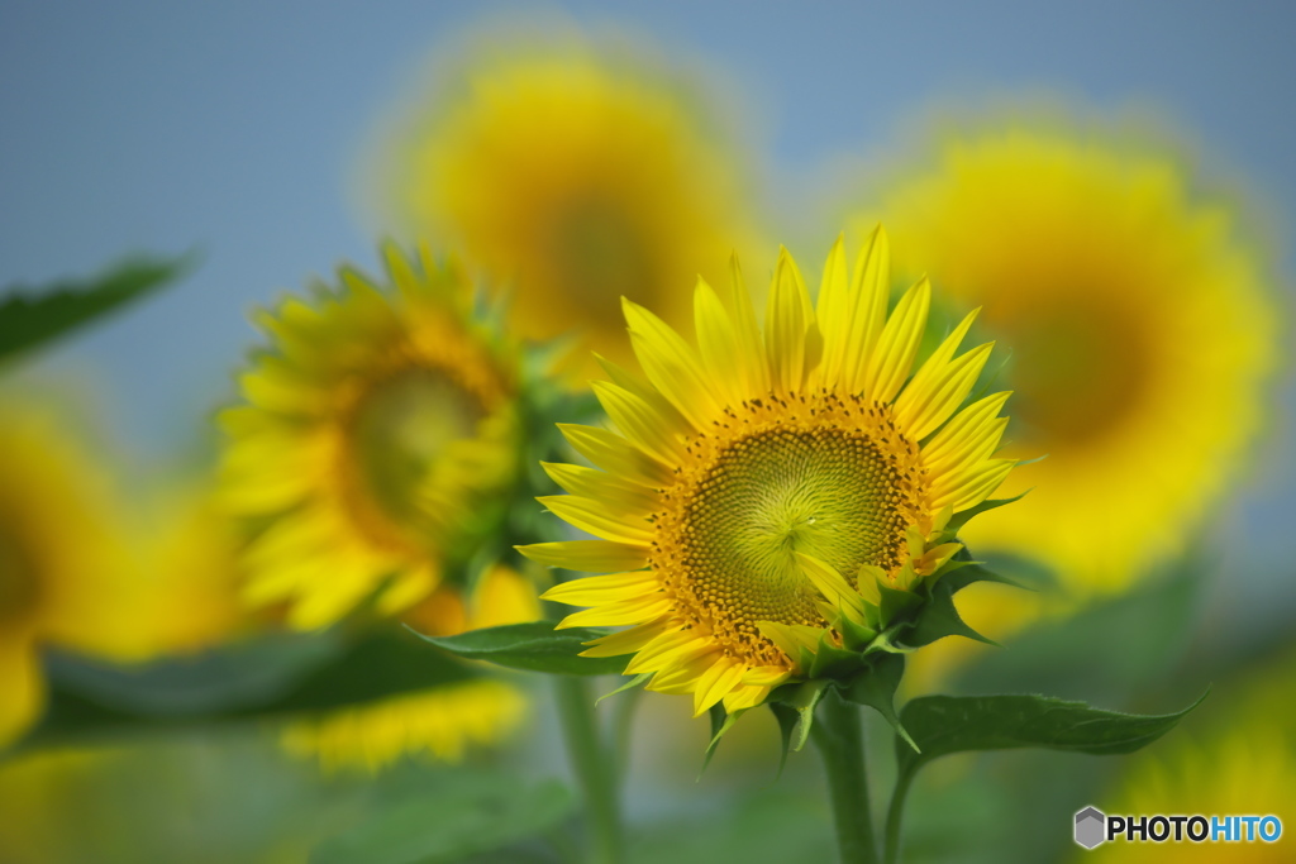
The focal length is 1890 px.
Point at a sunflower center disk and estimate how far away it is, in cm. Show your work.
Pixel: (784, 523)
Endpoints: (677, 595), (910, 444)
Apparent size = √((910 - 677)² + (595 - 444)²) = 278 px
Real size ≈ 8.7 cm
Distance from the camera = focal length · real size / apparent size = 1890 · 8.7 / 278 = 59.1 cm
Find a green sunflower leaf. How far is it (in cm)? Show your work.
Pixel: (236, 683)
Endpoints: (46, 710), (477, 671)
Apparent size = √((477 - 46)² + (710 - 671)²) = 433 px
Real size ≈ 16.5 cm
Distance from the camera = focal length · real size / apparent size = 1890 · 16.5 / 433 = 72.0 cm
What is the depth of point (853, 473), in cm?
59.3
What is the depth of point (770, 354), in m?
0.59
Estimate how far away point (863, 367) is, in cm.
58.9
